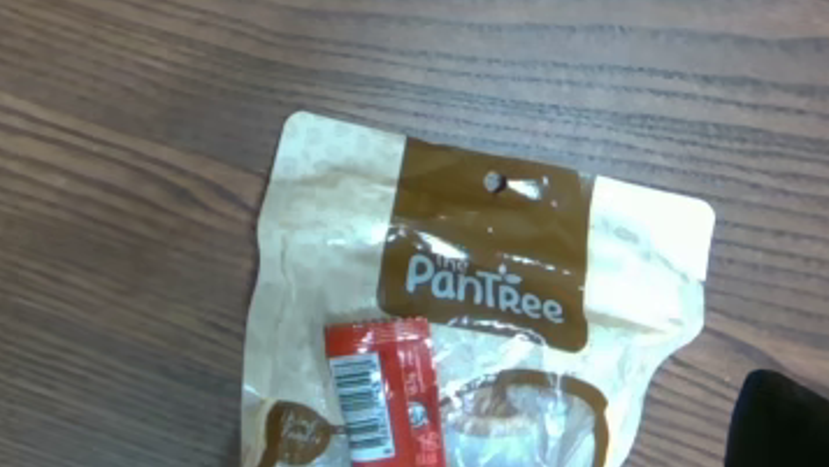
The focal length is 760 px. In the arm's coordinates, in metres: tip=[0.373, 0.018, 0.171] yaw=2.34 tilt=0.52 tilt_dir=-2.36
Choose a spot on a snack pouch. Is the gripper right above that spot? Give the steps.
Snack pouch: at (544, 261)
Spot straight below the gripper: (318, 280)
Gap right in the image: about 0.077 m
Gap up in the image: about 0.006 m
Image right, in the arm's axes = (cos(yaw), sin(yaw)) = (cos(2.34), sin(2.34)) = (-0.696, 0.718)
Image up, in the arm's axes = (-sin(yaw), cos(yaw)) = (-0.718, -0.696)
Move = gap right * image right + gap up * image up = 0.077 * (-0.696, 0.718) + 0.006 * (-0.718, -0.696) = (-0.058, 0.051) m
Target = tip + move = (0.373, 0.018) + (-0.058, 0.051) = (0.315, 0.069) m
Length of the move = sqrt((-0.058)^2 + 0.051^2) = 0.077 m
Lined up (within 0.02 m)? 0.077 >= 0.02, so no
